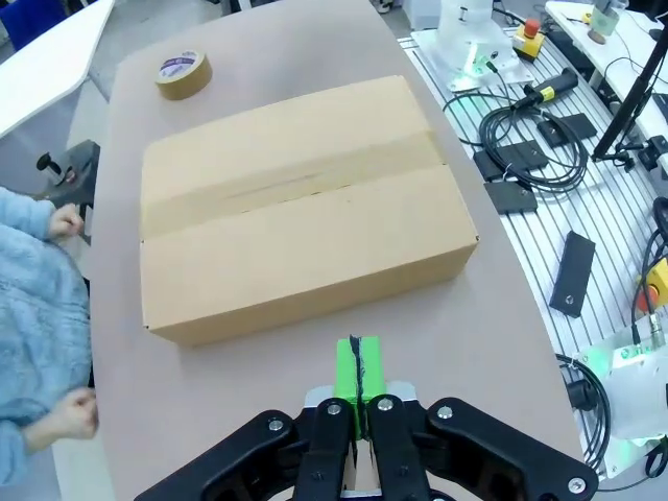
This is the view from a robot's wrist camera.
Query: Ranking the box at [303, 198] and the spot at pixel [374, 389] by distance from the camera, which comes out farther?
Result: The box at [303, 198]
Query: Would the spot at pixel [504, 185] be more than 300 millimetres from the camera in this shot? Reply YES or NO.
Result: YES
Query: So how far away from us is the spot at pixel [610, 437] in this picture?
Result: About 445 millimetres
